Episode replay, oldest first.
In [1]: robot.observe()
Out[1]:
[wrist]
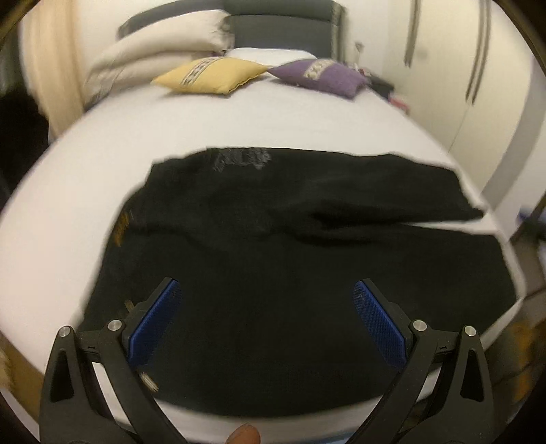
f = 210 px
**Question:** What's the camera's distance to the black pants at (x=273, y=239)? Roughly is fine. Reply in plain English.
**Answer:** 0.25 m, roughly.

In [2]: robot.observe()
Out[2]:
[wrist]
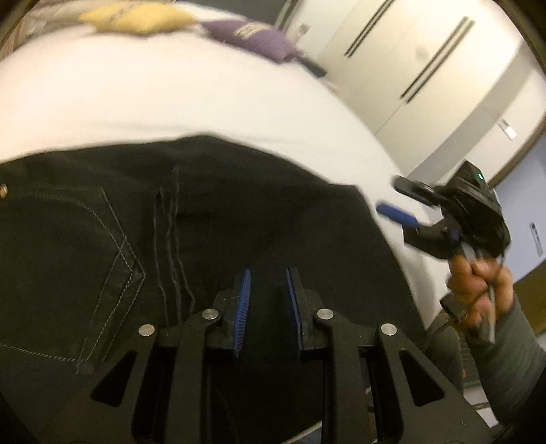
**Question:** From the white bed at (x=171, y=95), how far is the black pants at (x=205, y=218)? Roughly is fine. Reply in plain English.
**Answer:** I'd say 0.24 m.

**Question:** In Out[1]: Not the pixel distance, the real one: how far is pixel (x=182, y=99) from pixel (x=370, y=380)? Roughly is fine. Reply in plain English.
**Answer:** Approximately 0.91 m.

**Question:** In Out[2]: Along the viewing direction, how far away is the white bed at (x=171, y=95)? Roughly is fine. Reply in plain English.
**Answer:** It's roughly 0.25 m from the lens.

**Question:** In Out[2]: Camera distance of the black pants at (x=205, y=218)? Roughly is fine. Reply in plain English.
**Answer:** 0.15 m or so.

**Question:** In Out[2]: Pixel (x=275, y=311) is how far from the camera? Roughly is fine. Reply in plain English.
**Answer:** About 0.13 m.

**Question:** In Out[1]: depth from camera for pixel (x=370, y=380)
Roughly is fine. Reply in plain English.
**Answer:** Somewhere near 0.14 m.

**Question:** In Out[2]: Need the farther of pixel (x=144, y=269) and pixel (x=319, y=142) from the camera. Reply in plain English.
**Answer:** I think pixel (x=319, y=142).

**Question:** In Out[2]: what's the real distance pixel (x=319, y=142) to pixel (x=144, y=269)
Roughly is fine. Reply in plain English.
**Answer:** They're about 0.36 m apart.

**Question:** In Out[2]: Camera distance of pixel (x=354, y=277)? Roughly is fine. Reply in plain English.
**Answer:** Roughly 0.17 m.

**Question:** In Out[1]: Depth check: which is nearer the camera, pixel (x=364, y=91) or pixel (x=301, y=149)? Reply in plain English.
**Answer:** That's pixel (x=301, y=149).

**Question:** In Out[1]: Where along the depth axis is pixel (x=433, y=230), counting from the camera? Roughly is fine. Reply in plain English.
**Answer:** Close to 0.27 m.

